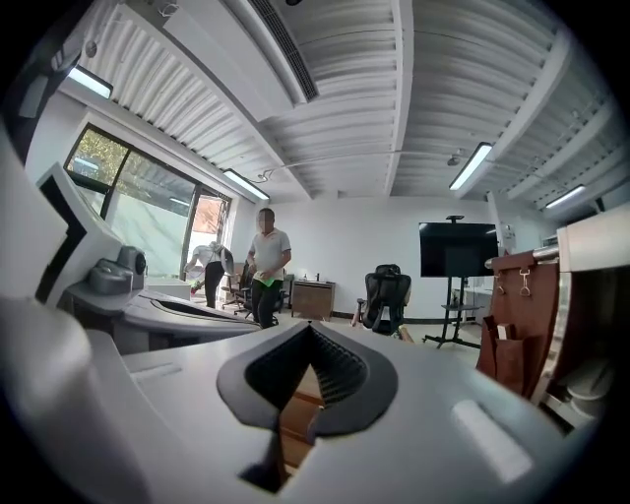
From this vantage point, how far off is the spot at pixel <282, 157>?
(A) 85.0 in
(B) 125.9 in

A

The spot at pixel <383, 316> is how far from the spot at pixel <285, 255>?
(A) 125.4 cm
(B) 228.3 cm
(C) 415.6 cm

A

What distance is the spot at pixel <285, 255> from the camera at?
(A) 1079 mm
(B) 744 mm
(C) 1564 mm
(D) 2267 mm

C

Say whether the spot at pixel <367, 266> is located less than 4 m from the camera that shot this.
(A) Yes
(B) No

A

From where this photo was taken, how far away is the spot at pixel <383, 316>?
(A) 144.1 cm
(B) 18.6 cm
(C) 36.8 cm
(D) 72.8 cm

A

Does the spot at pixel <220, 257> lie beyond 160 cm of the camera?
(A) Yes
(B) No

A

